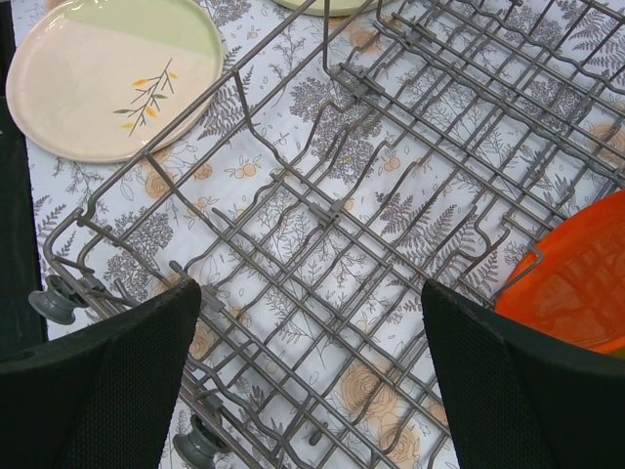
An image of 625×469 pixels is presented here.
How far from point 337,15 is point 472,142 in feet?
0.639

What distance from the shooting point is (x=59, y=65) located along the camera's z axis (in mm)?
380

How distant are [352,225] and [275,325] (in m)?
0.106

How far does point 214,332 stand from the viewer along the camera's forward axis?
0.999 ft

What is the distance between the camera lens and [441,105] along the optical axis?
1.192ft

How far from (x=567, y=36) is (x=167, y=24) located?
40.4cm

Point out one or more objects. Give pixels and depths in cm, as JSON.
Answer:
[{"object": "orange plate", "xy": [576, 282], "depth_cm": 27.0}, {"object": "rack", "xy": [390, 195], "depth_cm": 33.3}]

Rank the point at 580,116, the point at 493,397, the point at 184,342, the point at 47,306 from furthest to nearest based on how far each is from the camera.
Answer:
1. the point at 580,116
2. the point at 47,306
3. the point at 184,342
4. the point at 493,397

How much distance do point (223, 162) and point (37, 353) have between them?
0.291 meters

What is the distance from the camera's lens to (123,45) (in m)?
0.386

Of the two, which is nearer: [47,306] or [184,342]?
[184,342]

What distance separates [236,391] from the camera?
0.292 meters

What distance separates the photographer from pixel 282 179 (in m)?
0.332

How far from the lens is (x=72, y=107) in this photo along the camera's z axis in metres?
0.364

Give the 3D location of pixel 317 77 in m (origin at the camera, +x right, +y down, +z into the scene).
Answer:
(0.005, -0.160, 0.379)

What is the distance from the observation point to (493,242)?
0.323 meters

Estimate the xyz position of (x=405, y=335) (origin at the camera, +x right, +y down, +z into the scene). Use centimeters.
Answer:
(7.3, 7.6, 30.0)
